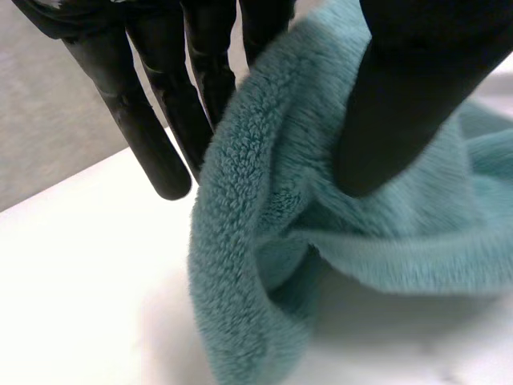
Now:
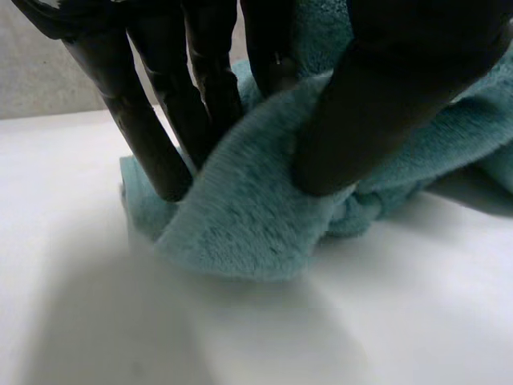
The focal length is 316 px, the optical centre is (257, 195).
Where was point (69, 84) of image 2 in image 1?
[82, 141]
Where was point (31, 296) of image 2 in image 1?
[163, 324]
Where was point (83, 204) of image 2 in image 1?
[154, 245]
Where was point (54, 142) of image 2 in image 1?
[97, 198]
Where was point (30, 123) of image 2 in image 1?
[66, 186]
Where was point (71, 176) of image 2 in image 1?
[131, 225]
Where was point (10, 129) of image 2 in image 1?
[56, 198]
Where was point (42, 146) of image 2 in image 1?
[90, 205]
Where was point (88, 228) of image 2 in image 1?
[169, 263]
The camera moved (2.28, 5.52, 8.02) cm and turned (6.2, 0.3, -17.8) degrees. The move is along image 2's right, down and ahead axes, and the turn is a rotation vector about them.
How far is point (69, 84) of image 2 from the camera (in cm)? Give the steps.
In image 1: (82, 141)
Lens distortion: small
Without the rotation = (82, 141) rotated by (-6.2, -0.3, 17.8) degrees = (103, 125)
Disparity in y = 125 - 84 = 41 px
Pixels from centre = 125 - 195 = -70 px
Depth = (focal length * move down - pixels from centre * move ahead) / disparity = (316 * 5.52 - (-70) * 8.02) / 41 = (1744.32 - (-561.4)) / 41 = 2305.72 / 41 = 56.2 cm
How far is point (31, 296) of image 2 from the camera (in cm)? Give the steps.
In image 1: (163, 324)
Lens distortion: small
Without the rotation = (163, 324) rotated by (-6.2, -0.3, 17.8) degrees = (115, 328)
Disparity in x = 115 - 31 = 84 px
Pixels from centre = 115 - 257 = -142 px
Depth = (focal length * move right - pixels from centre * move ahead) / disparity = (316 * 2.28 - (-142) * 8.02) / 84 = (720.48 - (-1138.84)) / 84 = 1859.32 / 84 = 22.1 cm
